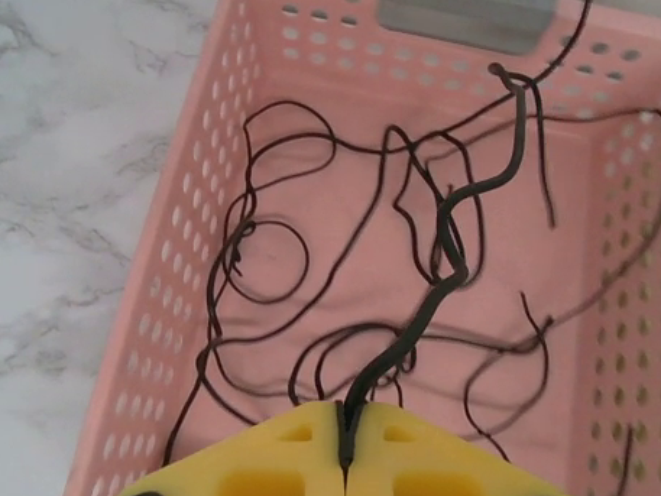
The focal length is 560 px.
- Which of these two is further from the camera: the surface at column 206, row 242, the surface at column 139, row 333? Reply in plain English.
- Of the surface at column 206, row 242 and the surface at column 139, row 333, the more remote from the camera is the surface at column 206, row 242.
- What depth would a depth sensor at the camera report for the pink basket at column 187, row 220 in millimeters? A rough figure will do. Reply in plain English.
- The distance from the camera to the pink basket at column 187, row 220 is 237 mm.
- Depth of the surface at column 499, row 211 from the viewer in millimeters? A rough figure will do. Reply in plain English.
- The image puts the surface at column 499, row 211 at a depth of 302 mm.
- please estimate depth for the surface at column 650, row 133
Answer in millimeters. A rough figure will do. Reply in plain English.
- From the viewpoint of this photo, the surface at column 650, row 133 is 261 mm away.
